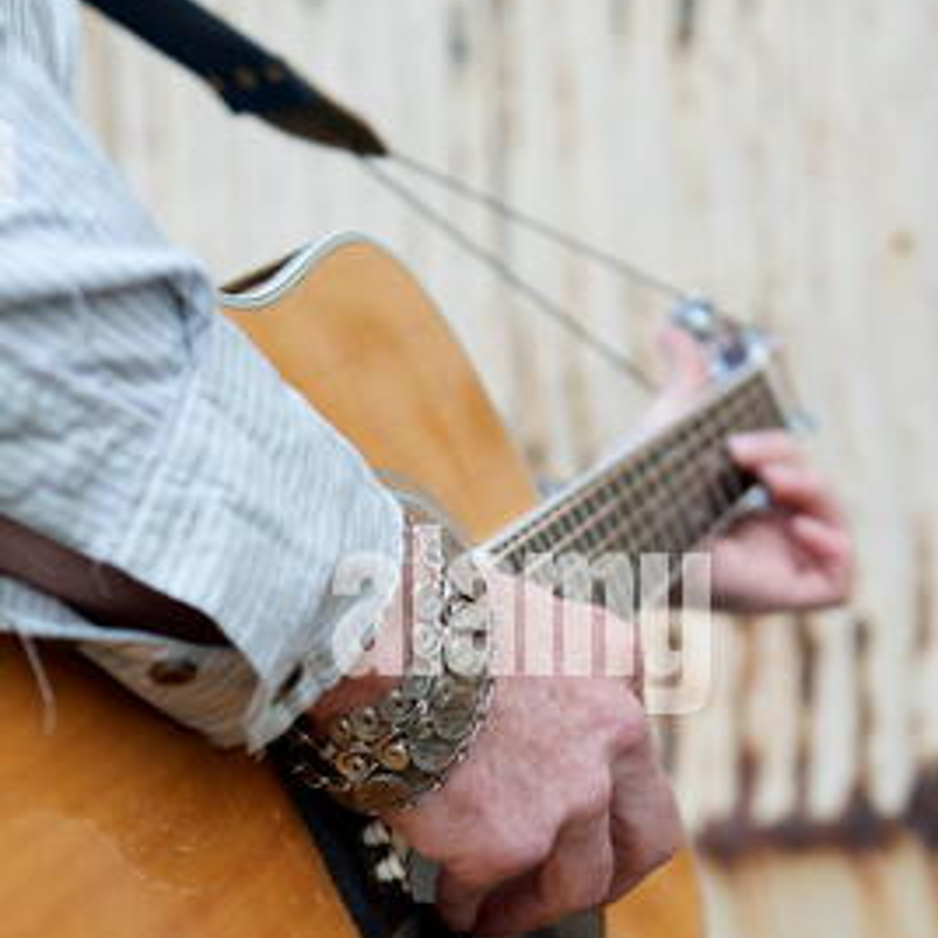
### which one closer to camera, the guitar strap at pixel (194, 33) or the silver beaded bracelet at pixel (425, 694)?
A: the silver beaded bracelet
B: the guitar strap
A: the silver beaded bracelet

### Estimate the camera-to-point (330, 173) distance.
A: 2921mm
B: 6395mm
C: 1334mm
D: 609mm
C: 1334mm

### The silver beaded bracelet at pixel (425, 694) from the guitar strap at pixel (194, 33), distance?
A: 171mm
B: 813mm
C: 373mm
C: 373mm

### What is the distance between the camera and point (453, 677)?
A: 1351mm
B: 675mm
B: 675mm

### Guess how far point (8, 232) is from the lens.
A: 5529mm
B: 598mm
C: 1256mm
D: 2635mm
B: 598mm

